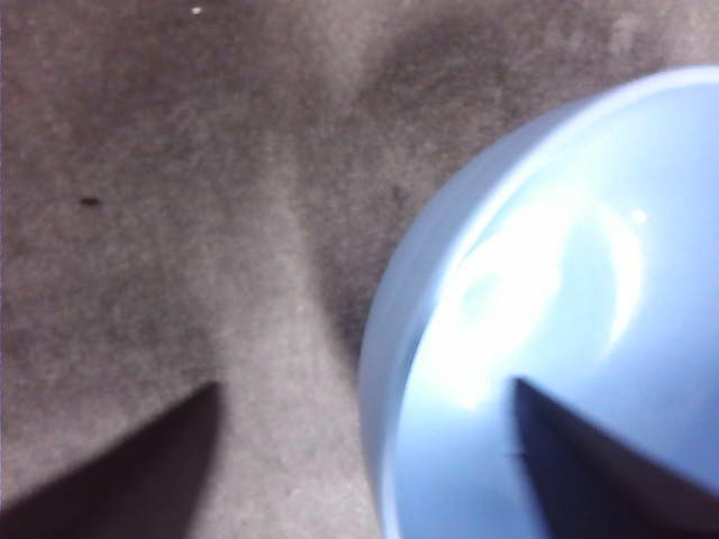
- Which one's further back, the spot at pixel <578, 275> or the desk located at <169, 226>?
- the spot at pixel <578, 275>
